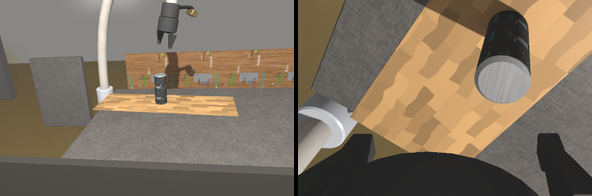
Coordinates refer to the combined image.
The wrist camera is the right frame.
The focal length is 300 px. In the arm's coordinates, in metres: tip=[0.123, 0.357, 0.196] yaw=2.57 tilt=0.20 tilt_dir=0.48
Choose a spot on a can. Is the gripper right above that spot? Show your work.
Can: at (504, 59)
Spot straight below the gripper: (494, 2)
Error right in the picture ≈ 0.020 m
Error up in the picture ≈ -0.009 m
Picture right, in the arm's axes = (cos(yaw), sin(yaw)) = (cos(2.57), sin(2.57)) = (-0.841, 0.541)
Picture up, in the arm's axes = (-sin(yaw), cos(yaw)) = (-0.541, -0.841)
Move = error right * picture right + error up * picture up = 0.020 * (-0.841, 0.541) + (-0.009) * (-0.541, -0.841) = (-0.012, 0.018) m
Goal = tip + move = (0.123, 0.357) + (-0.012, 0.018) = (0.111, 0.375) m
Distance to move = sqrt((-0.012)^2 + 0.018^2) = 0.022 m
Lined up (within 0.02 m)? 0.022 >= 0.02, so no
